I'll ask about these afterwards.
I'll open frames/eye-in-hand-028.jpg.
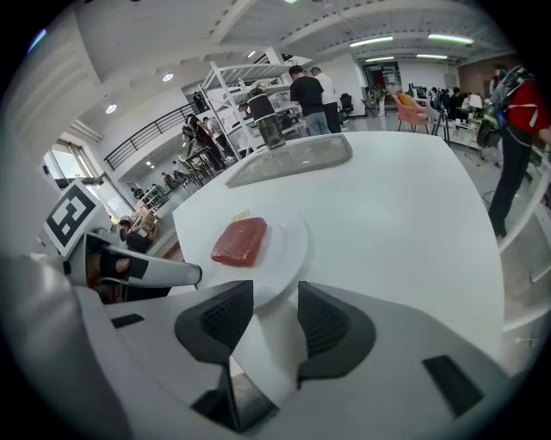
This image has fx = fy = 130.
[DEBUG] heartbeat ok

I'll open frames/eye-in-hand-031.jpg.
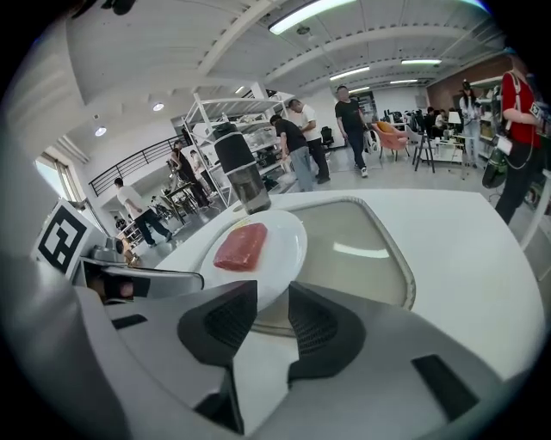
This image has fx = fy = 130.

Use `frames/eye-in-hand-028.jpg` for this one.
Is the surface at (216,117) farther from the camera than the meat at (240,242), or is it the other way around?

the surface at (216,117)

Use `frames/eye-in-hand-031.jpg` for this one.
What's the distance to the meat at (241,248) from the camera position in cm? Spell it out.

fourteen centimetres

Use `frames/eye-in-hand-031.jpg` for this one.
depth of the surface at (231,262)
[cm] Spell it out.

fourteen centimetres

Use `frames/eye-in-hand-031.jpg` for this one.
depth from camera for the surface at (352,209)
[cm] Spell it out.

twenty-three centimetres

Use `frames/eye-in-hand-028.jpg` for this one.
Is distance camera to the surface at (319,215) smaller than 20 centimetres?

yes

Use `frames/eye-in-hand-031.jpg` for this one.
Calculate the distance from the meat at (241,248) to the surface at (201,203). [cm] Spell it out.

three hundred thirty-eight centimetres

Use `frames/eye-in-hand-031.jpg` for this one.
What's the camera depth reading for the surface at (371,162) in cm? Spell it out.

two hundred fifty-nine centimetres

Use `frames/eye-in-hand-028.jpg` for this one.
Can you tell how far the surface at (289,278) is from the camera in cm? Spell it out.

twelve centimetres

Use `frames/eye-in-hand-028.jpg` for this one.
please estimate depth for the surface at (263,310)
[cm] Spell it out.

ten centimetres

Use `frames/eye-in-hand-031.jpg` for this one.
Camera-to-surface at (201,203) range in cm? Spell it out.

two hundred ninety-eight centimetres

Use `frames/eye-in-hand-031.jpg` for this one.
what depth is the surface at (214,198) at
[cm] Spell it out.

three hundred nineteen centimetres

